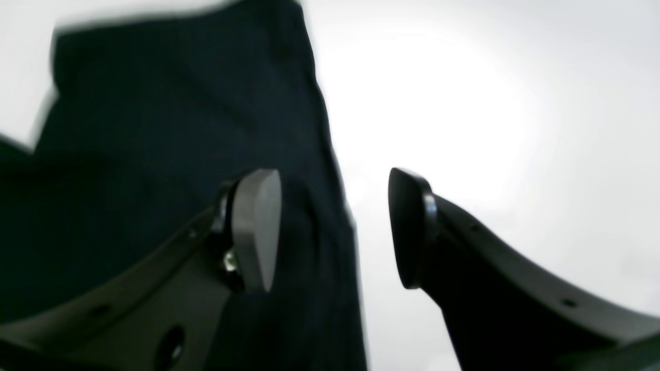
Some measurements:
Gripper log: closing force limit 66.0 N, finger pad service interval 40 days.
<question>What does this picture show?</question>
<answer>Two black gripper fingers reach in from the bottom of the view, over a dark, soft-looking item that lies on a bright white surface.</answer>
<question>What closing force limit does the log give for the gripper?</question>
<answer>The log gives a closing force limit of 66.0 N.</answer>
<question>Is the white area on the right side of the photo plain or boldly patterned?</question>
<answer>It is plain, with no bold pattern.</answer>
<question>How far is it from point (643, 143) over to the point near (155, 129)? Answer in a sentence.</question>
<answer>The 3D distance between point (643, 143) and the point near (155, 129) comes to 41.4 centimetres.</answer>
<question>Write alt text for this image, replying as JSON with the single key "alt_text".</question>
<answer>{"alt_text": "Blurry close-up of two black gripper fingers above a dark, fabric-like item on a white surface"}</answer>
